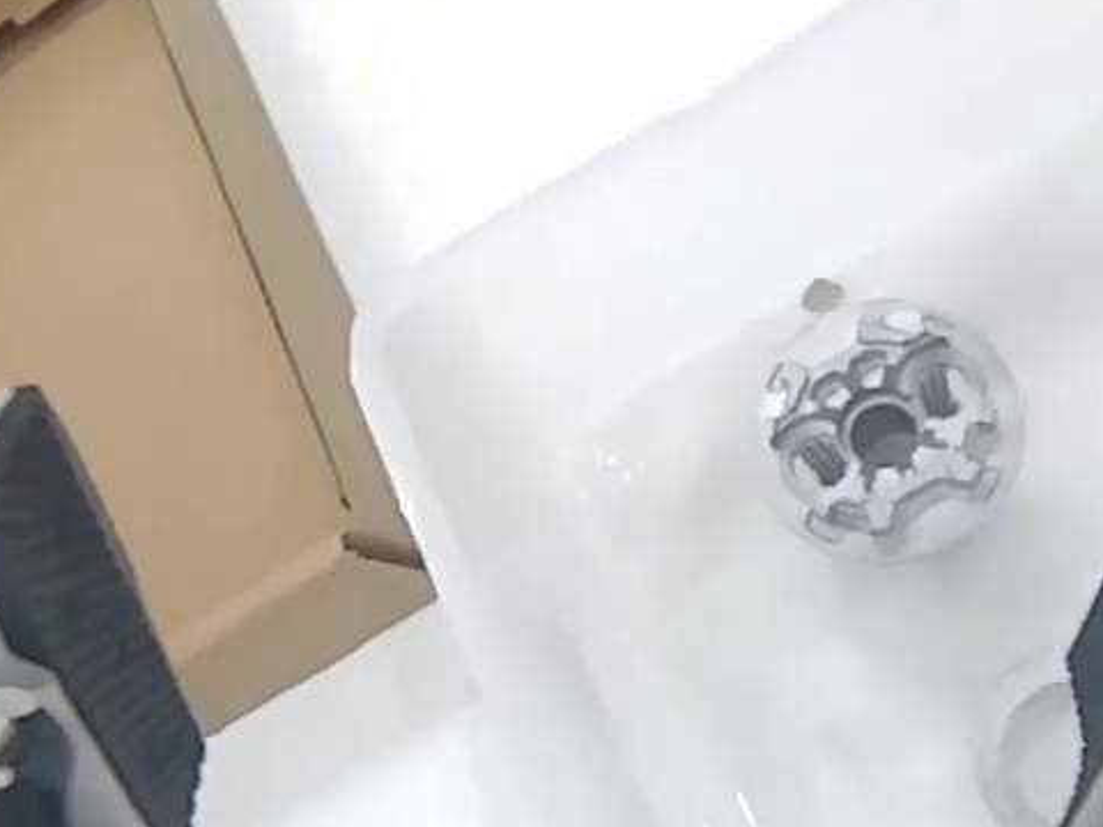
[INFO] the toothed metal hub - width: 2.1 inches
